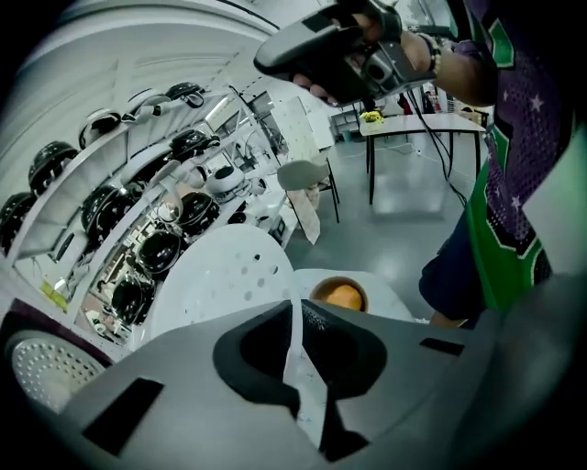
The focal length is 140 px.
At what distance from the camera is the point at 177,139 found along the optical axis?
0.65 metres

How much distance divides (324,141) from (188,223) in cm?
384.2

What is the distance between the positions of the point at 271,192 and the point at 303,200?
670 millimetres

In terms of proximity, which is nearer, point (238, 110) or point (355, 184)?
point (355, 184)

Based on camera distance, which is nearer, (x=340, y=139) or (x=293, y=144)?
(x=340, y=139)

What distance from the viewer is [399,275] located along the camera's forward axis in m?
0.87

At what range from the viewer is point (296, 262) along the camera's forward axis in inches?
54.02

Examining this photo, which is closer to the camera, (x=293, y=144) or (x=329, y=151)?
(x=329, y=151)

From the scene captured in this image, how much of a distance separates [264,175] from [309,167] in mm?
473

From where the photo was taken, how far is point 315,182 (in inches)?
43.77

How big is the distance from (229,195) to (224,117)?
206.55 inches

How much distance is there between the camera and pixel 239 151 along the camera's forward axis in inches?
193.79

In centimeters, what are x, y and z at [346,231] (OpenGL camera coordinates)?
(52.6, 1.4, -134.9)

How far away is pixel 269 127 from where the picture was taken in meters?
4.07

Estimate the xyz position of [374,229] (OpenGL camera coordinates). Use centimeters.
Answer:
(77.1, 4.0, -122.0)

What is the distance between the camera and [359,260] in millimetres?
1096

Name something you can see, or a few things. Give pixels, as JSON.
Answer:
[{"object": "tray", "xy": [221, 285]}]

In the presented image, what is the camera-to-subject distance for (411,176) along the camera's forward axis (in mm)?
1422
